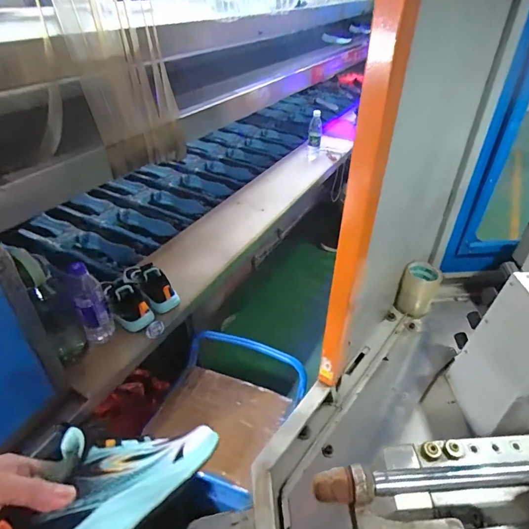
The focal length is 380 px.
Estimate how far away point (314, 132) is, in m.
1.75
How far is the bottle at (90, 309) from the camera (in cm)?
89.8
